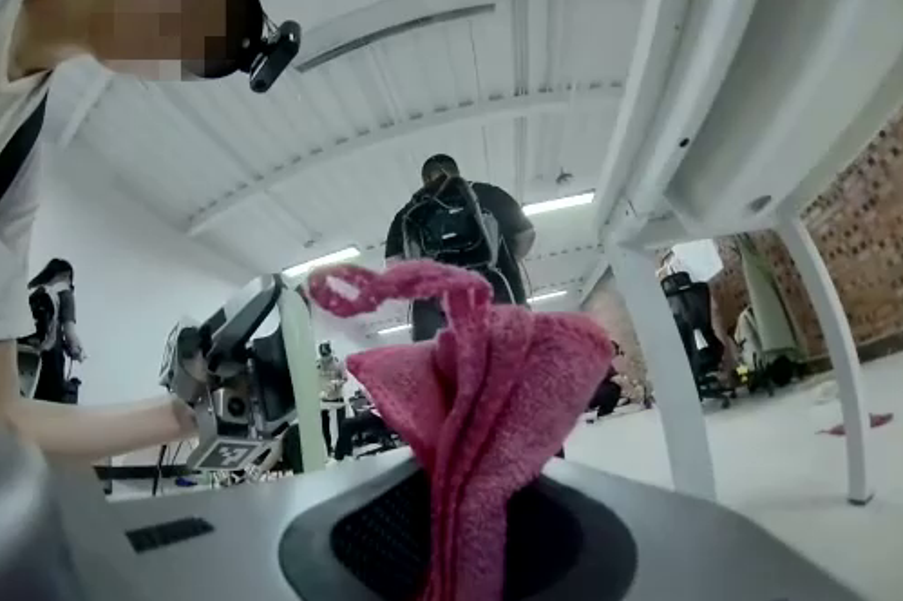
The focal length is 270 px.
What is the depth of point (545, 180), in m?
3.20
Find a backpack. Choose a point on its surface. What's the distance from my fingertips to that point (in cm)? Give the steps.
Where the fingertips would meet: at (441, 440), depth ~ 10.7 cm
Backpack: at (446, 225), depth ~ 96.7 cm
Ahead = object depth - fingertip depth = 96.7 - 10.7 = 86.0 cm
Right of the fingertips ~ -4.0 cm
Down from the fingertips ~ -36.8 cm
Total distance = sqrt(ahead**2 + right**2 + down**2) = sqrt(86.0**2 + (-4.0)**2 + (-36.8)**2) = 93.6 cm
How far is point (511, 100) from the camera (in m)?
2.10
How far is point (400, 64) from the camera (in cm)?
170.1
